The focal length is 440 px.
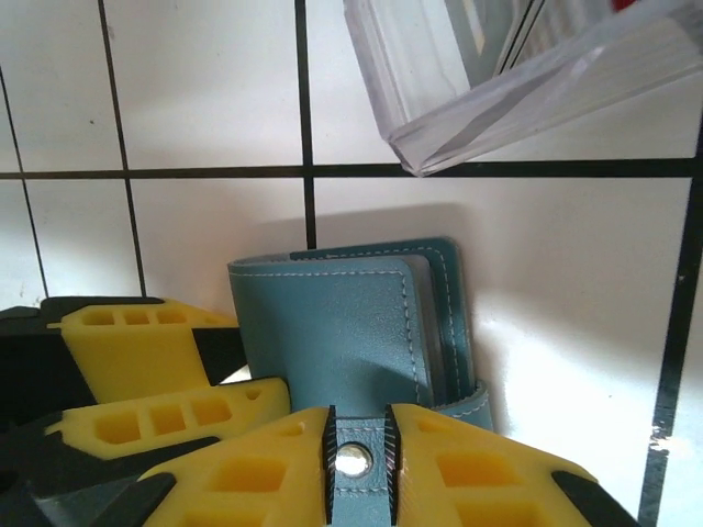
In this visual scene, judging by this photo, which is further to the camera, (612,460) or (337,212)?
(337,212)

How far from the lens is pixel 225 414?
0.123m

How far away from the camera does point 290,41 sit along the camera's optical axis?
0.429 ft

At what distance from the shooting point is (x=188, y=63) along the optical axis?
0.155 meters

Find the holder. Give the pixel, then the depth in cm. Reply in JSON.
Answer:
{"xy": [330, 329], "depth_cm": 12.5}

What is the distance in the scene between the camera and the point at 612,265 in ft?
0.325

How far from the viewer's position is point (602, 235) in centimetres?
9.9

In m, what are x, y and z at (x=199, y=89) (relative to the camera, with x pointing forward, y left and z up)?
(0.155, 0.055, 0.064)

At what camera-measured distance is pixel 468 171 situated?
112 millimetres

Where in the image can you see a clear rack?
(527, 77)

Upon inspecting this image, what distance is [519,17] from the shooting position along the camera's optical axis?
0.098m

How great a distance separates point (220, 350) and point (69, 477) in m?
0.074

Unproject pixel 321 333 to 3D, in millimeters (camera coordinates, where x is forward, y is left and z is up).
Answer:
(127, 9, -19)

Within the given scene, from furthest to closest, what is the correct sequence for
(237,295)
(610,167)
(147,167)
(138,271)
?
1. (138,271)
2. (147,167)
3. (237,295)
4. (610,167)

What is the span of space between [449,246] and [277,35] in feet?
0.275

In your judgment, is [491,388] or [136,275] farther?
[136,275]

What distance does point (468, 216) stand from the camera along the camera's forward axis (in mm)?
114

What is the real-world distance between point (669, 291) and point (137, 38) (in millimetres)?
193

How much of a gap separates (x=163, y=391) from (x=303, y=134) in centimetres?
10.3
